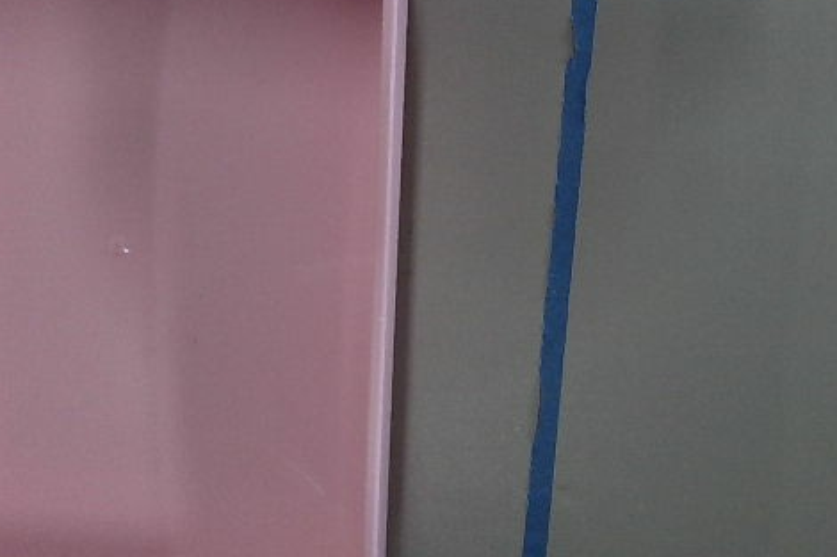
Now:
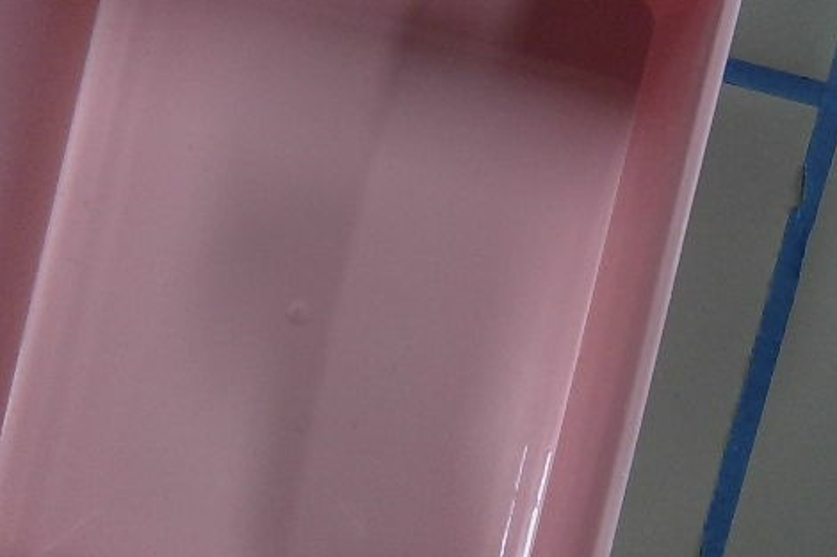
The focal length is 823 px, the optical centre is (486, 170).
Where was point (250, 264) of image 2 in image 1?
[65, 210]
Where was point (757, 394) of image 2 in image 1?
[566, 238]
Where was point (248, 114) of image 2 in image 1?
[30, 66]
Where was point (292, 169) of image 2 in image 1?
[86, 111]
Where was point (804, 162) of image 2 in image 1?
[570, 14]
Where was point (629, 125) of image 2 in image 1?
hidden
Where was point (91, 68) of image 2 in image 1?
out of view
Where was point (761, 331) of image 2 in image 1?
[559, 180]
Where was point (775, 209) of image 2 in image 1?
[551, 63]
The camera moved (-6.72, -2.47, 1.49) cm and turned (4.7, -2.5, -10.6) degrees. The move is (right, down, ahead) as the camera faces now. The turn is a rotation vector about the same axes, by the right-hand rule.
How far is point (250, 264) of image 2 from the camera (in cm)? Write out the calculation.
In image 1: (65, 210)
Lens distortion: small
Without the rotation = (65, 210) rotated by (-4.7, 2.5, 10.6) degrees = (101, 202)
Disparity in x = 101 − 250 = -149 px
Pixels from centre = 101 − 486 = -385 px
Depth = (focal length × move right − pixels from centre × move ahead) / disparity = (823 × (-6.72) − (-385) × 1.49) / (-149) = (-5530.56 − (-573.65)) / (-149) = -4956.91 / (-149) = 33.3 cm
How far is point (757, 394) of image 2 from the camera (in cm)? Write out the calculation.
In image 1: (566, 238)
Lens distortion: small
Without the rotation = (566, 238) rotated by (-4.7, 2.5, 10.6) degrees = (583, 324)
Disparity in x = 583 − 757 = -174 px
Pixels from centre = 583 − 486 = 97 px
Depth = (focal length × move right − pixels from centre × move ahead) / disparity = (823 × (-6.72) − 97 × 1.49) / (-174) = (-5530.56 − 144.53) / (-174) = -5675.09 / (-174) = 32.6 cm
